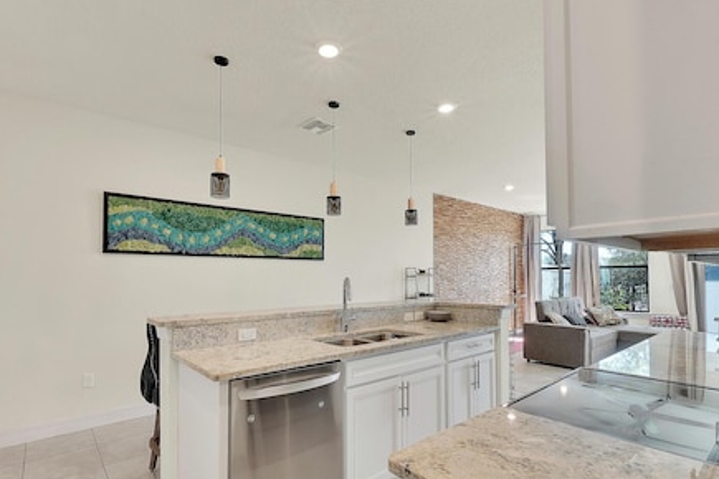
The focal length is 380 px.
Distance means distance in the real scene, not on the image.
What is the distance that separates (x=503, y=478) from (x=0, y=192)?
3858 millimetres

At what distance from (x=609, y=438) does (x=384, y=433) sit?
1.43m

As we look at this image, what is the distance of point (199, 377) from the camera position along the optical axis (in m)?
1.78

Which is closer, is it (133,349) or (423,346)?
(423,346)

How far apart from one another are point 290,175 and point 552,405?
4.00 m

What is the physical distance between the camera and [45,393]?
9.80 ft

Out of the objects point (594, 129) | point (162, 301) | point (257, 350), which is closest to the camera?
point (594, 129)

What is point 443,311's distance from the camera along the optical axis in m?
3.31

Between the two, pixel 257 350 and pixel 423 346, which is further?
pixel 423 346

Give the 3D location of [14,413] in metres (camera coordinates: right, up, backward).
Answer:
(-2.68, -1.36, -2.85)

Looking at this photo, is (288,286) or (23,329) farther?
(288,286)

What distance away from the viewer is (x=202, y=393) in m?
1.73

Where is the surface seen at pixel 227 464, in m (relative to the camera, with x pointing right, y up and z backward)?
(-0.57, -0.98, -1.58)

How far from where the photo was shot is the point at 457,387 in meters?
2.63

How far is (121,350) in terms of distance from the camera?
3.36 metres

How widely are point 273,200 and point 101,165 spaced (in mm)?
1705

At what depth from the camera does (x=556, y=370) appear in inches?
205

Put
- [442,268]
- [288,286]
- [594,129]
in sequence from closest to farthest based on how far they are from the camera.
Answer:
[594,129], [288,286], [442,268]

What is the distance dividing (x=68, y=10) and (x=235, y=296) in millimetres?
2732

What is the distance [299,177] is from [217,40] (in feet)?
8.12

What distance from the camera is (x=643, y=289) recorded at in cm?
755

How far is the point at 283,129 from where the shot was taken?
3.83m

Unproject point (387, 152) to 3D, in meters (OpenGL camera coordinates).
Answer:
(0.32, 0.98, -4.54)
